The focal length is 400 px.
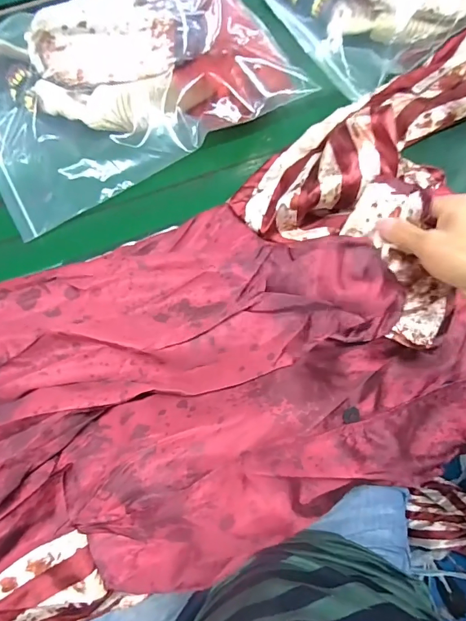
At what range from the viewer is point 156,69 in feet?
1.64

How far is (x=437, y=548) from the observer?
96.9 cm

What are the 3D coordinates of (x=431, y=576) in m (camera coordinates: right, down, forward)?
(0.523, 0.703, 0.975)

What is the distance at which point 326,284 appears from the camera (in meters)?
0.39

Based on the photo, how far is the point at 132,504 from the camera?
0.35 meters

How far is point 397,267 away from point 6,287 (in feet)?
1.35

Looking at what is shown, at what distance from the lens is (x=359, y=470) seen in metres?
0.38

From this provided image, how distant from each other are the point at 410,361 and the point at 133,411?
11.74 inches

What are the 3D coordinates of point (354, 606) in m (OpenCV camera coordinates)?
(0.104, 0.253, 0.313)

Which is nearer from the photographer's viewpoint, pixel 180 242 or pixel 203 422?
pixel 203 422

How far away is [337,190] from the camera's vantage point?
1.453 ft

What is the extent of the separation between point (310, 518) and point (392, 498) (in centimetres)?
21.6

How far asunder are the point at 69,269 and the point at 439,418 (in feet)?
1.40

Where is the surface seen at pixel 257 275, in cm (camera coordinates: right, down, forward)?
(2.6, -3.3, 42.7)

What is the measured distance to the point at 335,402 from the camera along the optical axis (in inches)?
15.09

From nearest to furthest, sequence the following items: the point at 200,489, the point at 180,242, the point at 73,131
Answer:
1. the point at 200,489
2. the point at 180,242
3. the point at 73,131

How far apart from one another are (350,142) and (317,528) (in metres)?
0.47

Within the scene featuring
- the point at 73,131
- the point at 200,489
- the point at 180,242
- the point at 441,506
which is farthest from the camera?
the point at 441,506

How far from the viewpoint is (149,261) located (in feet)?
1.47

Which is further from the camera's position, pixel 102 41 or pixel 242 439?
pixel 102 41

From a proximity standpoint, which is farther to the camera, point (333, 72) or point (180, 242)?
point (333, 72)

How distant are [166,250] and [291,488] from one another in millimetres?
290

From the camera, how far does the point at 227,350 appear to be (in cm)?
41.6
